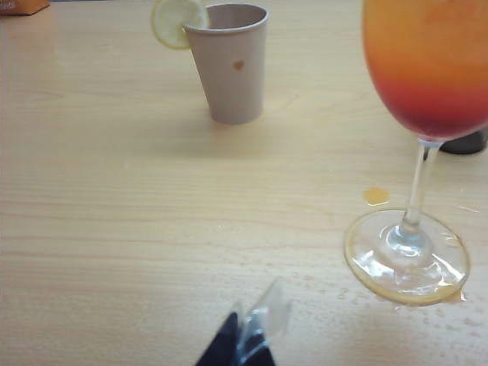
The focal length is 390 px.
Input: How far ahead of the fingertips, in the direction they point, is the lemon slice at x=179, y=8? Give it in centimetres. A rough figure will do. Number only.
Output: 28
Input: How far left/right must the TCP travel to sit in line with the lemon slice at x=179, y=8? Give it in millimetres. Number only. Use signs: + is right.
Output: -76
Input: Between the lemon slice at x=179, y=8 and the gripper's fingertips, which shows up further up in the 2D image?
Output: the lemon slice at x=179, y=8
